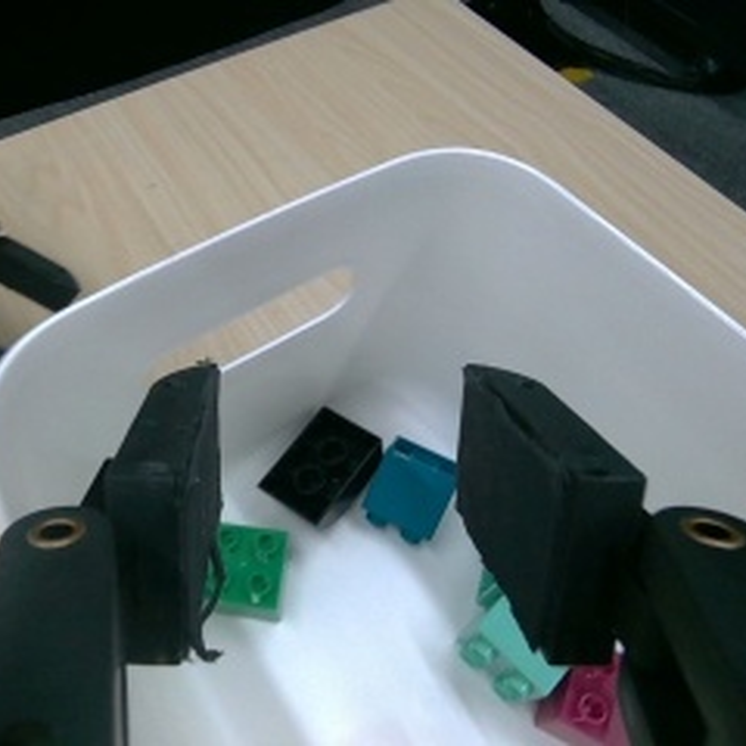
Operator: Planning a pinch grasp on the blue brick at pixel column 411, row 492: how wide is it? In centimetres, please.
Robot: 3.3
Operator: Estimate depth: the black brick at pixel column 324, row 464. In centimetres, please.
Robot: 28.4
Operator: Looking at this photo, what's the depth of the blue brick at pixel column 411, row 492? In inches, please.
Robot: 10.9
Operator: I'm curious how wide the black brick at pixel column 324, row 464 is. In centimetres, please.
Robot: 3.5
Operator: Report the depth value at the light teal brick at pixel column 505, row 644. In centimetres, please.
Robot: 23.8
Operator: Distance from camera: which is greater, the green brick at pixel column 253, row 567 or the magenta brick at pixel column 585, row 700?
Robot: green brick
